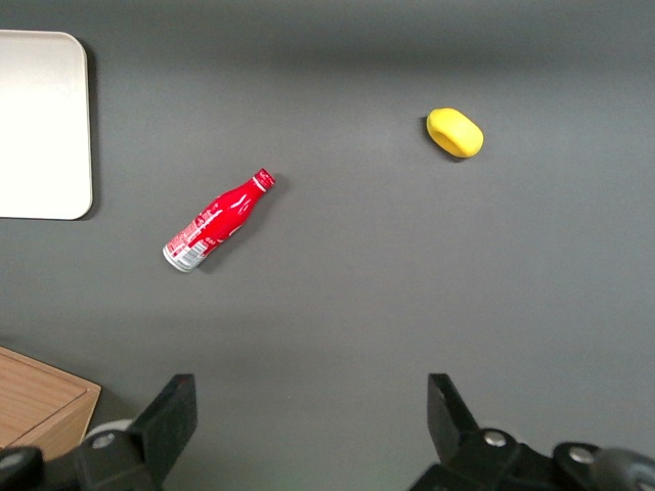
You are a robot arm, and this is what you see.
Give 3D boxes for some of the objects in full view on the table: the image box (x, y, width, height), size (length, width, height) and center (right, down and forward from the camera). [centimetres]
- yellow object: [427, 108, 57, 50]; [8.3, 4.9, 4.8]; [17.5, -15.7, 55.4] cm
- red bottle: [163, 169, 112, 103]; [18.2, 5.0, 5.7]; [-14.8, -3.8, 56.8] cm

